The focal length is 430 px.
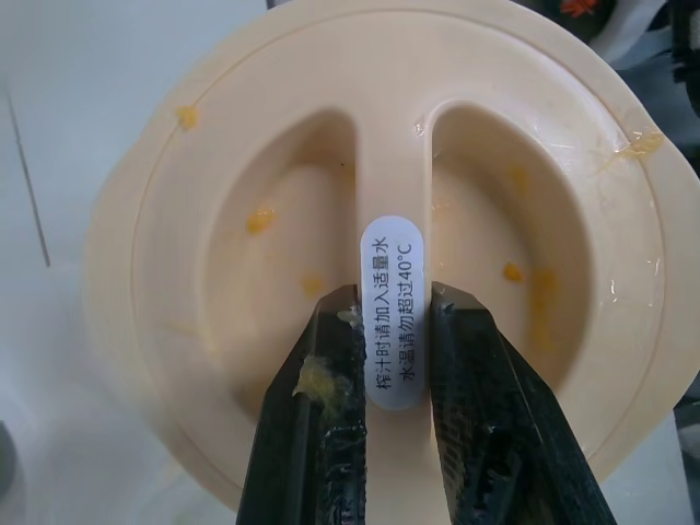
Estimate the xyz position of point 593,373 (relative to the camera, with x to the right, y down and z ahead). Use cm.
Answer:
(5.6, 2.5, 9.6)

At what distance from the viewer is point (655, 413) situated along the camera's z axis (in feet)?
0.311

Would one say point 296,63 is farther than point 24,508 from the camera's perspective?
No

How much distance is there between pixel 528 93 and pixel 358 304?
6.5cm

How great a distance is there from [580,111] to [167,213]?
100 mm

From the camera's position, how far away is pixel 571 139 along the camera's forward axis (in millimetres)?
99

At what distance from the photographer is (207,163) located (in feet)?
0.334

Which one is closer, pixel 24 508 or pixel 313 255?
pixel 313 255

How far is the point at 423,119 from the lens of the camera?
3.81 inches

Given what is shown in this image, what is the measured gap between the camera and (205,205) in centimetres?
10.2

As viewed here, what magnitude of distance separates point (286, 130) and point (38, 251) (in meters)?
0.256

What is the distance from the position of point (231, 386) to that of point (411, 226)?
5.6 cm

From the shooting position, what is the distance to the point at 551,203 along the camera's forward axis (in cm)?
10.2

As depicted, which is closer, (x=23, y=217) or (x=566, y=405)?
(x=566, y=405)

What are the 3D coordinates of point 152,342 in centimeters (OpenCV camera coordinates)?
(-4.6, 1.9, 10.2)

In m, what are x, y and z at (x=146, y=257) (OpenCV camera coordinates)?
(-0.047, -0.002, 0.102)

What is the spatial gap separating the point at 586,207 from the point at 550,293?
2.2cm

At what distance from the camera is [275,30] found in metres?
0.103

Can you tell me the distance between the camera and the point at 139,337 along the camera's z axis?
0.334 feet

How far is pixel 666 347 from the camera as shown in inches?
3.72

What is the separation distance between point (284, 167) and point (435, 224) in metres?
0.041
